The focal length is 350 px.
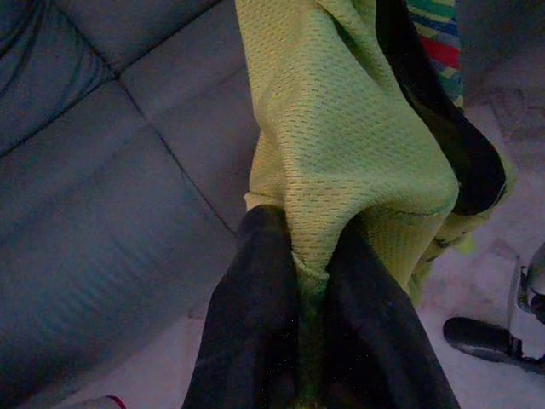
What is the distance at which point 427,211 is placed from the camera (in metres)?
0.081

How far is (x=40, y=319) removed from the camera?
1.709 ft

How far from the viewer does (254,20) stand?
0.340ft

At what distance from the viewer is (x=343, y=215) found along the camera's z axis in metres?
0.065

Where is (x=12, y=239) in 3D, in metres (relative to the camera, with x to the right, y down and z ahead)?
(-0.450, 0.060, 0.582)

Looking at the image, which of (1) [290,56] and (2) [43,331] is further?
(2) [43,331]

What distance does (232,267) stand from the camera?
6.5 cm

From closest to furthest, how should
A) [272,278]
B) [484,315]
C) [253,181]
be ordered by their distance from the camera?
[272,278], [253,181], [484,315]

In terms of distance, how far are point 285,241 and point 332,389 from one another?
30mm

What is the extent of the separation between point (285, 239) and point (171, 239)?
51.9cm

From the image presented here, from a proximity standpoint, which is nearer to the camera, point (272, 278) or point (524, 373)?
point (272, 278)

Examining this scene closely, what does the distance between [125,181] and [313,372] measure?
21.86 inches

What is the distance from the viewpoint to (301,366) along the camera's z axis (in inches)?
2.75

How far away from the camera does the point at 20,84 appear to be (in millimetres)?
767

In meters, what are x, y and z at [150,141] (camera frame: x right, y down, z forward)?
(-0.226, -0.112, 0.617)

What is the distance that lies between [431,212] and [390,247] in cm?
1.5

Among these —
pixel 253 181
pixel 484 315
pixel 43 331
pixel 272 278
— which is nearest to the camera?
pixel 272 278

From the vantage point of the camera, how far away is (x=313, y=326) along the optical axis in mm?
68

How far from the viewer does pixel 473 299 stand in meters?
0.706

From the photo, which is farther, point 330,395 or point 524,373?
point 524,373

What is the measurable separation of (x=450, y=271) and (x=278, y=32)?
0.778 metres

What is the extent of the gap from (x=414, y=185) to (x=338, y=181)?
2.0cm

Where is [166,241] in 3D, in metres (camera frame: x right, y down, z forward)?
(-0.176, 0.061, 0.555)
